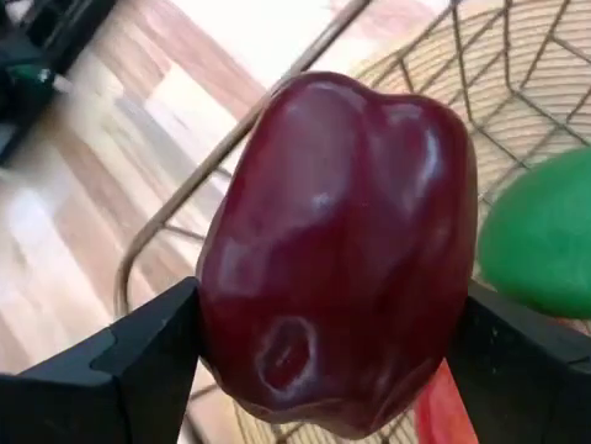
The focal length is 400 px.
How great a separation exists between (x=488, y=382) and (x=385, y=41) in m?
0.254

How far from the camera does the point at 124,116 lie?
36.2 centimetres

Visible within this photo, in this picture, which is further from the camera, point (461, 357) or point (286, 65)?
point (286, 65)

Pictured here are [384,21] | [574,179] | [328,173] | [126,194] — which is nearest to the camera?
[328,173]

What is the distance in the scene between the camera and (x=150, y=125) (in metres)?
0.347

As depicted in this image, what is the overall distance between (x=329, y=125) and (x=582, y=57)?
0.228 m

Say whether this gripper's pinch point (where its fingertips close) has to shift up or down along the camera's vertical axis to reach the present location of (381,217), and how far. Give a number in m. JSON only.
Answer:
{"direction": "up", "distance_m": 0.020}

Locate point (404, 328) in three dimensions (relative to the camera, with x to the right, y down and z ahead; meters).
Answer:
(0.021, 0.021, 0.078)

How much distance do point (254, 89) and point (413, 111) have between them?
0.839 ft

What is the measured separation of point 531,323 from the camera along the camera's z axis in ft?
0.256

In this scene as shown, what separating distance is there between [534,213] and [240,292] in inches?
5.54

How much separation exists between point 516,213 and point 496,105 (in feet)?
0.310

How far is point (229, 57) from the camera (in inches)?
12.96

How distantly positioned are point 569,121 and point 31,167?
1.502 feet

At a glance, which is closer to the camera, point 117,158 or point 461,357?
point 461,357

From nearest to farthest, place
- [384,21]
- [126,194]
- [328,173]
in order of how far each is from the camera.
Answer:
[328,173] < [384,21] < [126,194]

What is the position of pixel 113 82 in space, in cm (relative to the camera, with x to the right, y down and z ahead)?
(-17.7, -13.6, 37.9)

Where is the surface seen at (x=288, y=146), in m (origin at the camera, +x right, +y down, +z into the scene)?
(-0.001, -0.014, 0.077)

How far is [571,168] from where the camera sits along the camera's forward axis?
0.169 metres

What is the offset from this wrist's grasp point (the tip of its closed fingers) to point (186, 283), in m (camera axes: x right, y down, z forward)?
(-0.032, -0.004, -0.012)

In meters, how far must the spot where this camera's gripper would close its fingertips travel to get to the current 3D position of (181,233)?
0.216

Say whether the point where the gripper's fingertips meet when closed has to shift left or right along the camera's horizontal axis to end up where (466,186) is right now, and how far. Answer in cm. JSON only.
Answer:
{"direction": "right", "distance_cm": 2.7}

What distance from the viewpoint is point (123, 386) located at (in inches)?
2.40

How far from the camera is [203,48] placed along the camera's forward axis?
0.342m

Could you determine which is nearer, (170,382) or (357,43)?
(170,382)

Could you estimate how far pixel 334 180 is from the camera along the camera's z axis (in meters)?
0.074

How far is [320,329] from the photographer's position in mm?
77
